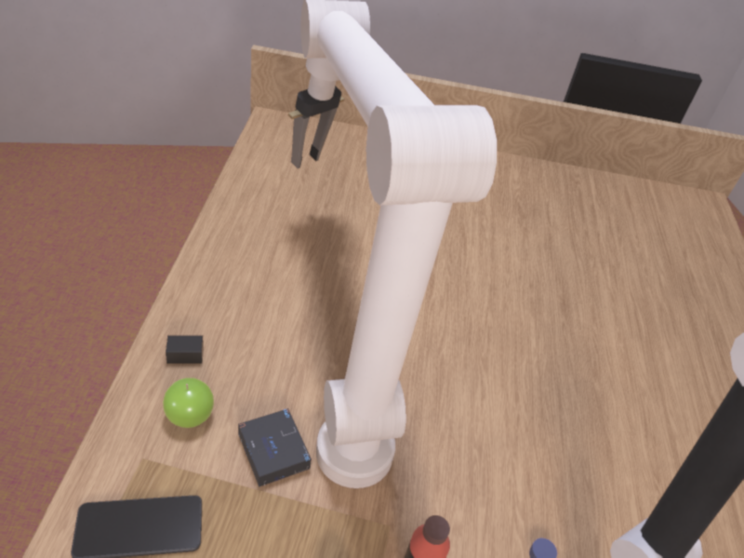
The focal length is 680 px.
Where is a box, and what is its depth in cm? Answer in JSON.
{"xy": [273, 446], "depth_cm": 94.2}
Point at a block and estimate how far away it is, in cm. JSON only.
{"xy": [184, 350], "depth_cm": 103.8}
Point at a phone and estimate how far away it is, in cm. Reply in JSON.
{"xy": [138, 527], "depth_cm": 85.6}
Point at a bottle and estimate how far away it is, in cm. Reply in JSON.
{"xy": [430, 539], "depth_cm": 77.9}
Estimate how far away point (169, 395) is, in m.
0.945
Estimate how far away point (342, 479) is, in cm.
92.8
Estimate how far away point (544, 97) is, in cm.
317.6
